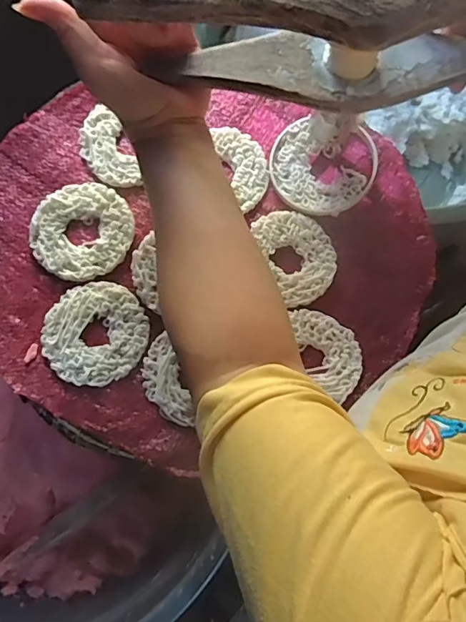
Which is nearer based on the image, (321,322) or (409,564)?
(409,564)

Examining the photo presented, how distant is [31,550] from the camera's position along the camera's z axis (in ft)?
1.469

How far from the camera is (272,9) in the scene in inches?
10.43

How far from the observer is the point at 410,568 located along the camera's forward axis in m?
0.168

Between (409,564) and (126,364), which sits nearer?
(409,564)

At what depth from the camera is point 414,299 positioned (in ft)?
1.257

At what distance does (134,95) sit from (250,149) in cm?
12.2

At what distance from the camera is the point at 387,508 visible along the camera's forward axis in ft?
0.627

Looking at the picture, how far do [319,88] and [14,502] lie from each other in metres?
0.453

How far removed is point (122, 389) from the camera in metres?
0.372

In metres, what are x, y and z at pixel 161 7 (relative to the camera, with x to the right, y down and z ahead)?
(-0.041, -0.171, 0.273)

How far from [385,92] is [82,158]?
244 millimetres

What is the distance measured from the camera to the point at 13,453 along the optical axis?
0.472 metres

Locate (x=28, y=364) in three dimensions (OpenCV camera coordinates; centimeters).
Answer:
(-15.5, 4.1, 36.7)

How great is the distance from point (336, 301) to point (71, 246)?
0.218 metres

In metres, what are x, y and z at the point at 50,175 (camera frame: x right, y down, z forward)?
(-0.152, -0.113, 0.403)

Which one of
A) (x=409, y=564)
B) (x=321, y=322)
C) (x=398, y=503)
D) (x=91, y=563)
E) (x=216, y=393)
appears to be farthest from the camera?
(x=91, y=563)

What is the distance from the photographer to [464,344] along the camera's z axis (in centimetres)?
31.6

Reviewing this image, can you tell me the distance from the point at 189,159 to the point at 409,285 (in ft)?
0.650

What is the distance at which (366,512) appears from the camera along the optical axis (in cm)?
19.0

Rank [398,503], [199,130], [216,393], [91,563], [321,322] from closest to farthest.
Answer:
1. [398,503]
2. [216,393]
3. [199,130]
4. [321,322]
5. [91,563]

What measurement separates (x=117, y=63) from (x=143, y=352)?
0.200m

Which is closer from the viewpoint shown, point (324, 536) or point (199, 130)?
point (324, 536)
